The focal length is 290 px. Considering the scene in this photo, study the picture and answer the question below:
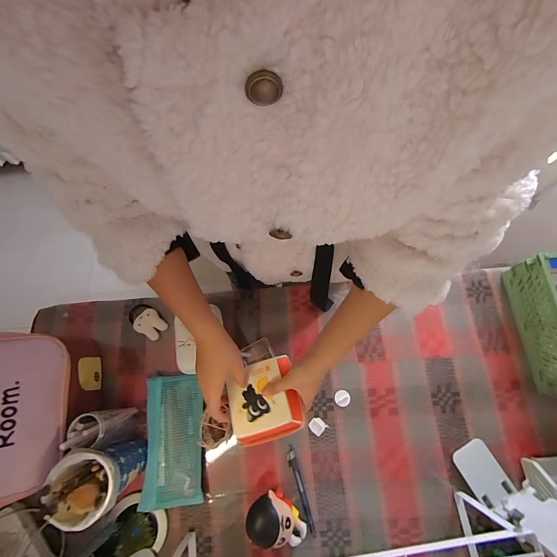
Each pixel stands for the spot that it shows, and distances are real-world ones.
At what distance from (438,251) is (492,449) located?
1.558ft

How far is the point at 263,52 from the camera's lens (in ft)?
0.479

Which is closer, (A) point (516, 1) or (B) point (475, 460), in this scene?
(A) point (516, 1)

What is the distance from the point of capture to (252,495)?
1.651 ft

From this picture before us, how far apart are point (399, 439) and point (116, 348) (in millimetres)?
569

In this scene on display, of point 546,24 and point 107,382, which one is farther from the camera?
point 107,382

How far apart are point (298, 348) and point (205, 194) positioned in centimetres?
41.4

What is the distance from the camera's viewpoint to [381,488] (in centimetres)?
50.1

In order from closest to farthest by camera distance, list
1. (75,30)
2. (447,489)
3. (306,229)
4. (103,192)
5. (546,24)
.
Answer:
(546,24) → (75,30) → (306,229) → (103,192) → (447,489)

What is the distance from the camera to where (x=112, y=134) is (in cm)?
18.0

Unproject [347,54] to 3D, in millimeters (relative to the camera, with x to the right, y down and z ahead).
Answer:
(34, -109, 139)

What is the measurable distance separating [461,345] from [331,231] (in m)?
0.495

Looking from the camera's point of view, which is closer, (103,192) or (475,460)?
(103,192)

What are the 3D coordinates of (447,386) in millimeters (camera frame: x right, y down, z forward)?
(327, 209, 554)

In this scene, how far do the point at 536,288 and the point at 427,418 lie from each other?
12.66 inches

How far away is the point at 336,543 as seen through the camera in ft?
1.568

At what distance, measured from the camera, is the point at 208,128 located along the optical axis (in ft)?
0.569

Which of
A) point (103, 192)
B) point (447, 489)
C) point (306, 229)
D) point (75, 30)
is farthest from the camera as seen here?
point (447, 489)

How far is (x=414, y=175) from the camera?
19.0 centimetres

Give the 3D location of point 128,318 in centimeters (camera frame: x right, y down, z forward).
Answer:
(-31.4, 8.3, 60.1)

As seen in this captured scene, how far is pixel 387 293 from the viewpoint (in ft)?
1.097

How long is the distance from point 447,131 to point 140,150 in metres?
0.193

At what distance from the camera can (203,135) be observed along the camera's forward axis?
17.6 centimetres
